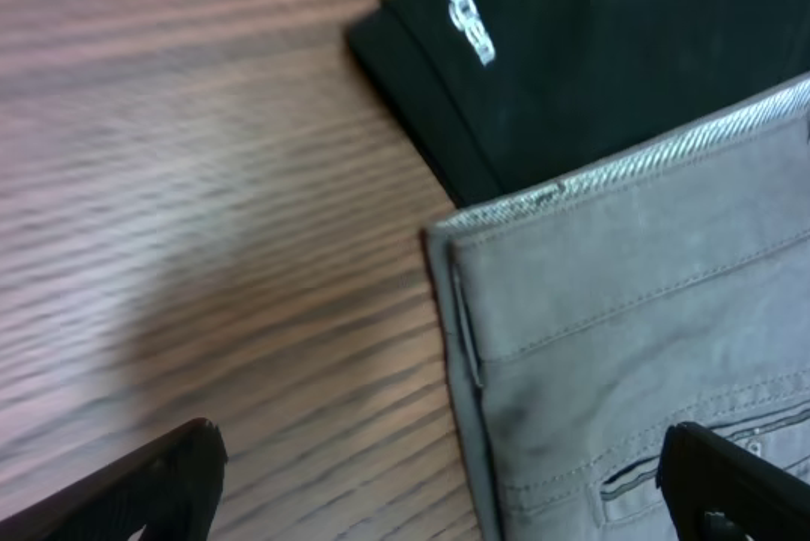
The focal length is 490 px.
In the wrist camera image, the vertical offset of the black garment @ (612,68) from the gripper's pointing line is 2.5 inches up.
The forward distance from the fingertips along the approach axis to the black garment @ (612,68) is 4.0 inches.
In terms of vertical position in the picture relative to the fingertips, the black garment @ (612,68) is further up.
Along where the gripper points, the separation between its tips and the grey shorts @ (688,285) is 2.7 inches.
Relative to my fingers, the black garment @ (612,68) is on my right.
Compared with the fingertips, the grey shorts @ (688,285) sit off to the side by 3.1 inches right.
